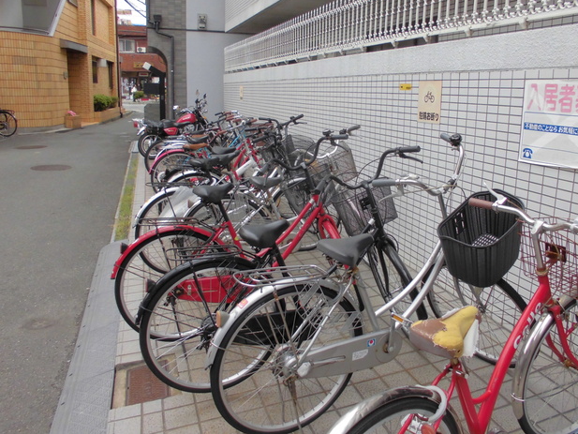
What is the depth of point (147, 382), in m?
2.508
